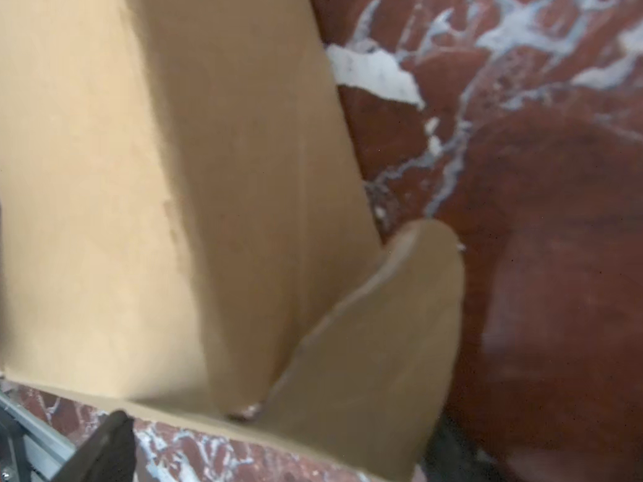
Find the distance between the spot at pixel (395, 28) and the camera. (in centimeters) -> 9.0cm
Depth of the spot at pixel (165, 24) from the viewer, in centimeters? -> 6.7cm
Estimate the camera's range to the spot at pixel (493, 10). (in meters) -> 0.079m
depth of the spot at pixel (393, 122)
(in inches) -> 3.7in
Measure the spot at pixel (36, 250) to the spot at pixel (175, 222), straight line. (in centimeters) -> 7.3cm
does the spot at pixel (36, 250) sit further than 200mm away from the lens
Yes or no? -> No
